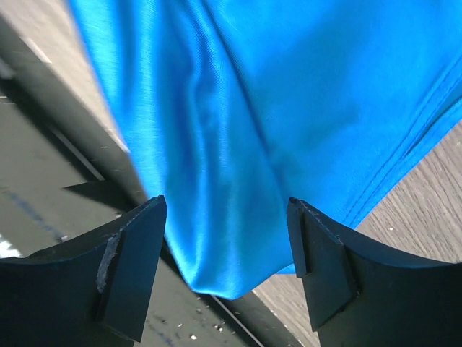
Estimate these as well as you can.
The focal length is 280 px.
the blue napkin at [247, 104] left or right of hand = right
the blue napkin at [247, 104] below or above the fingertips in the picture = above
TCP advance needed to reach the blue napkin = 1.8 inches
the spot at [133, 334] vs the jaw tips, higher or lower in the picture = lower
